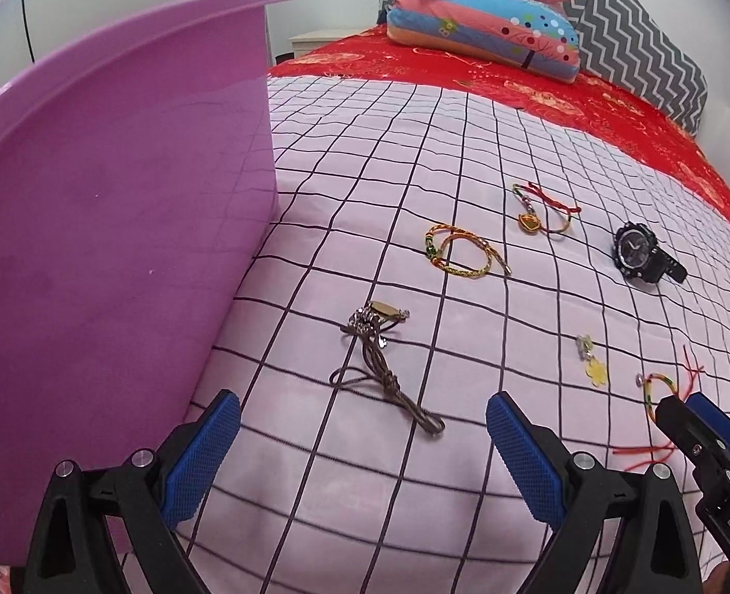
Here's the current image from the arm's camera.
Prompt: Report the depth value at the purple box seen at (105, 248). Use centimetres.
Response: roughly 8.2 centimetres

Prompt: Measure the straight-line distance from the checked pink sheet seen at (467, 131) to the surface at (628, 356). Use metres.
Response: roughly 0.333 metres

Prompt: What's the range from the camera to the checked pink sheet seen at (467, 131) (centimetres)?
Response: roughly 36.6 centimetres

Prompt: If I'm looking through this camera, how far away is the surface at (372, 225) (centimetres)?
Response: roughly 24.5 centimetres

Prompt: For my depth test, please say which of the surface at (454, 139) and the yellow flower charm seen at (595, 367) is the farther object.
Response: the surface at (454, 139)

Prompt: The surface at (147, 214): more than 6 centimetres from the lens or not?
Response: yes

